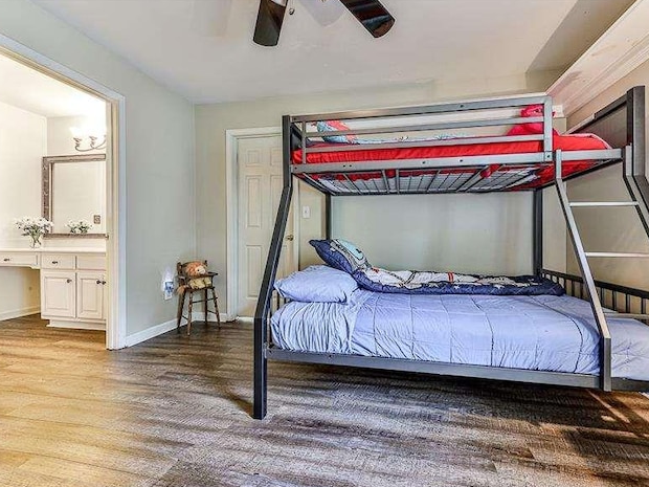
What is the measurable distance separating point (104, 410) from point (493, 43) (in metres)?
3.56

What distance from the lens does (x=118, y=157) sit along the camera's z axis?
3.06 meters

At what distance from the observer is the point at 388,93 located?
140 inches

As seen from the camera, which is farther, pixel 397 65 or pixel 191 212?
pixel 191 212

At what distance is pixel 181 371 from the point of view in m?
2.57

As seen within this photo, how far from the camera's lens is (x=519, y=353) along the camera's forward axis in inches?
67.7

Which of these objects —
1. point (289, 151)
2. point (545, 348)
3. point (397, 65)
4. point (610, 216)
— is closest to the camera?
point (545, 348)

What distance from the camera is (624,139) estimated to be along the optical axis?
2.01m

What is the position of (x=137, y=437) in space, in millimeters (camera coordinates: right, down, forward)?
(-885, 917, 1714)

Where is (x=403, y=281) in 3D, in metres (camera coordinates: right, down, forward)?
(0.63, 0.30, 2.92)

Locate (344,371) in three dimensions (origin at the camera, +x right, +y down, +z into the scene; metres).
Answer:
(0.15, 0.92, 2.61)

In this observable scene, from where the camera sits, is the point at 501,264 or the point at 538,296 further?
the point at 501,264

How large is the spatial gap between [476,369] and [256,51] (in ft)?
9.02

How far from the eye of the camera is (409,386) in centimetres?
233

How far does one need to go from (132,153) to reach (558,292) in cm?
358

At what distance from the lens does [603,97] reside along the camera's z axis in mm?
2704

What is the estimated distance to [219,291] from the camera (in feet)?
13.2

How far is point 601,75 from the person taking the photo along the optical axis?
2.60 m

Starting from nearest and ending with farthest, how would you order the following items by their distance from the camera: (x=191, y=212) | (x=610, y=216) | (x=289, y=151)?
(x=289, y=151), (x=610, y=216), (x=191, y=212)

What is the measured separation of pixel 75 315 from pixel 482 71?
14.9ft

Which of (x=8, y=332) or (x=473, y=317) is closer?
(x=473, y=317)

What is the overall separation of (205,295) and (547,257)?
11.1ft

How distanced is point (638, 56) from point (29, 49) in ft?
12.5
